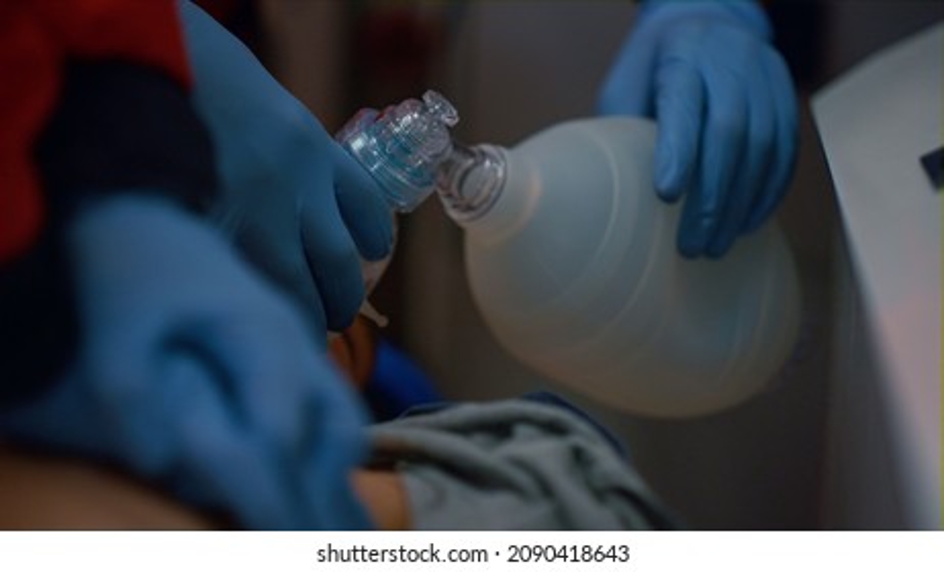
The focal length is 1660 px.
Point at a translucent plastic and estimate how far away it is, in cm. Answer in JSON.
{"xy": [618, 274], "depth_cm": 86.3}
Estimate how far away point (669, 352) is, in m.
0.872
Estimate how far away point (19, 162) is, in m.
0.646
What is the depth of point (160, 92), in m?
0.677
